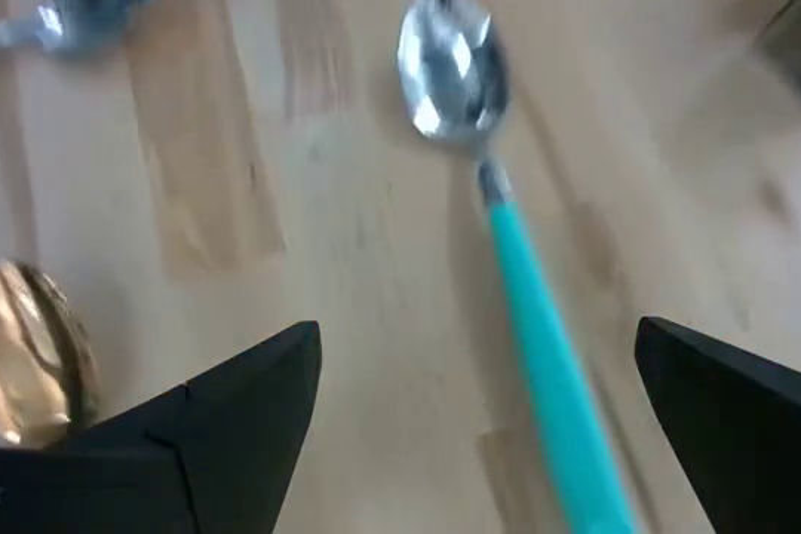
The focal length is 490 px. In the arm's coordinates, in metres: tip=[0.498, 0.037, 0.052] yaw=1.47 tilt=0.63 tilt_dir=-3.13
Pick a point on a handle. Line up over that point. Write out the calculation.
Handle: at (580, 459)
Going straight down, the gripper lands at: (489, 361)
Gap right in the image ≈ 0.027 m
Gap up in the image ≈ -0.030 m
Image right, in the arm's axes = (cos(yaw), sin(yaw)) = (cos(1.47), sin(1.47)) = (0.101, 0.995)
Image up, in the arm's axes = (-sin(yaw), cos(yaw)) = (-0.995, 0.101)
Move = gap right × image right + gap up × image up = 0.027 × (0.101, 0.995) + (-0.030) × (-0.995, 0.101) = (0.033, 0.024) m
Target = tip + move = (0.498, 0.037) + (0.033, 0.024) = (0.531, 0.061) m
Length of the move = √(0.033² + 0.024²) = 0.041 m
Lined up already (within 0.02 m)? 0.041 ≥ 0.02, so no
